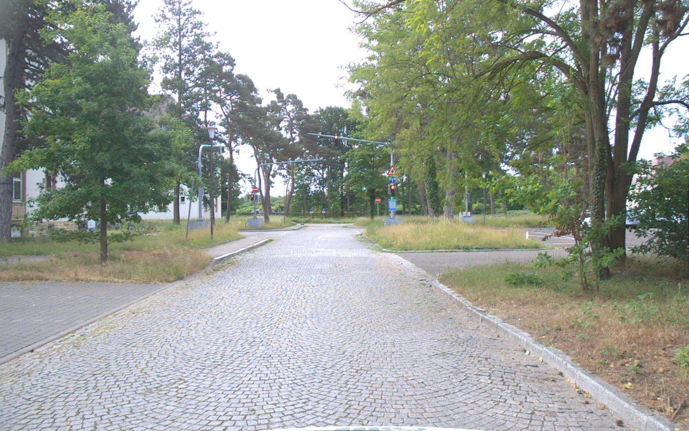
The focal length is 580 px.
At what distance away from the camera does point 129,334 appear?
797 cm

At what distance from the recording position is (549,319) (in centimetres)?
739

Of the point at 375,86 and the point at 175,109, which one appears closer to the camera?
the point at 375,86

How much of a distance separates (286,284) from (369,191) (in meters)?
61.9

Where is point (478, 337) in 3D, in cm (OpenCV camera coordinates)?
(162, 151, 732)

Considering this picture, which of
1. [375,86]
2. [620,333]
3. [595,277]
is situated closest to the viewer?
[620,333]

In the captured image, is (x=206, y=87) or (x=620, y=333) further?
(x=206, y=87)

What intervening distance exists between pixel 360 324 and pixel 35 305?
6571 millimetres

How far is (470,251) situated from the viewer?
23974mm

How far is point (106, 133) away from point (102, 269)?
3514mm

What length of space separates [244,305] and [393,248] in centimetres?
1601

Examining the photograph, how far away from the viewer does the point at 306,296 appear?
1093cm

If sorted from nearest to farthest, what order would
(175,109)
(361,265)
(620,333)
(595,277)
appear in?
(620,333) < (595,277) < (361,265) < (175,109)

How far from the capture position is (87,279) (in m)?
14.1

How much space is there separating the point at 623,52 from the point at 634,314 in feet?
9.97

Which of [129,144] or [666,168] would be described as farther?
[129,144]

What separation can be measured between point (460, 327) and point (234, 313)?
3558mm

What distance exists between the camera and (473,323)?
8660 millimetres

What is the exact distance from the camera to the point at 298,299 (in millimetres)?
10632

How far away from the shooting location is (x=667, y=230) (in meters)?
10.9

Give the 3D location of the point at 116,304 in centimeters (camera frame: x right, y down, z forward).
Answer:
(-447, 168, 1106)

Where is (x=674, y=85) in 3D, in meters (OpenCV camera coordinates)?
(7.53, -2.79, 13.43)

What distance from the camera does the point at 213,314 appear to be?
30.6 feet
